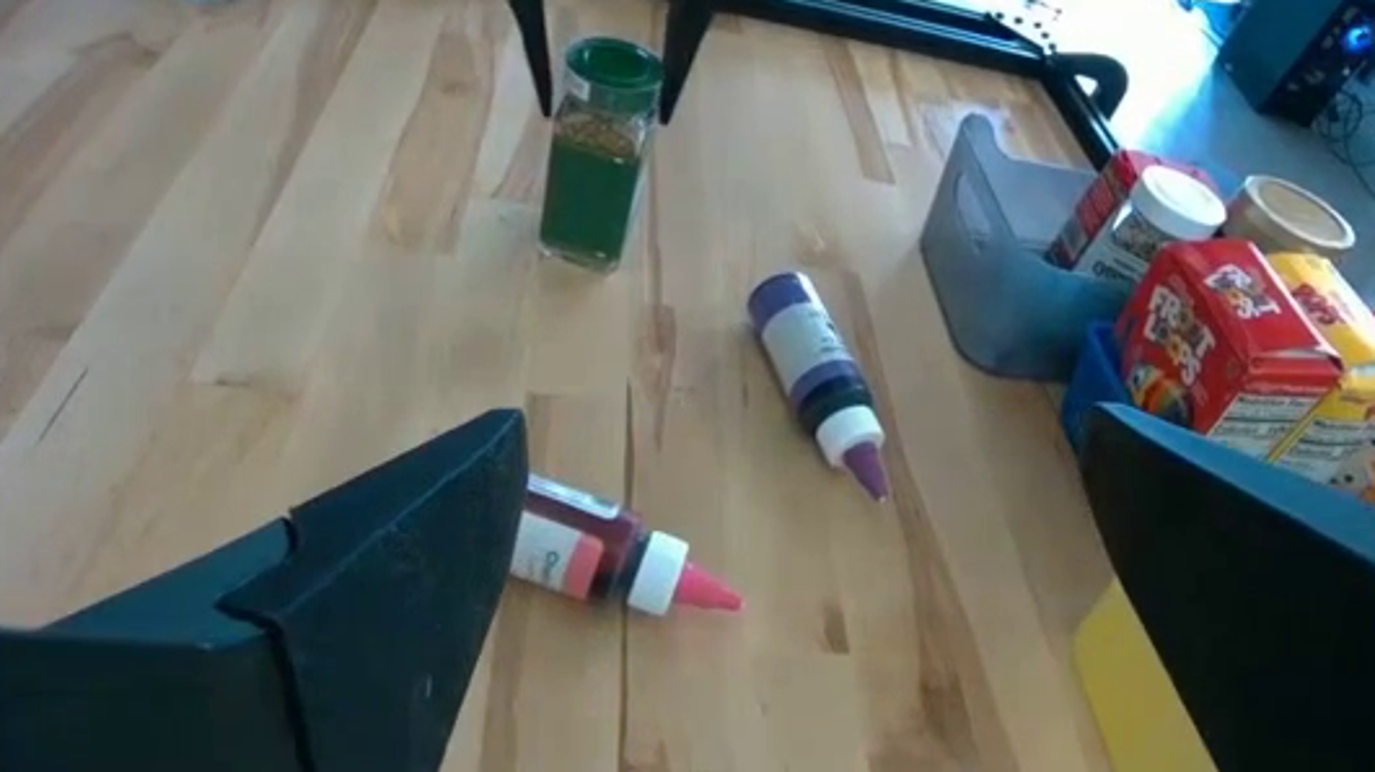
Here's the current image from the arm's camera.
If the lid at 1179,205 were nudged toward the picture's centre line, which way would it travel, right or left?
Left.
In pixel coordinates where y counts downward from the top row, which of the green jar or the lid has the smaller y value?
The green jar.
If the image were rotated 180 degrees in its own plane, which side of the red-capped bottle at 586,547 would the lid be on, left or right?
Left.
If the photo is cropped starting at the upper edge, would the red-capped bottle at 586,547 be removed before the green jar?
No.
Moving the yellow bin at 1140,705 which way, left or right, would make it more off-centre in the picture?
Right.
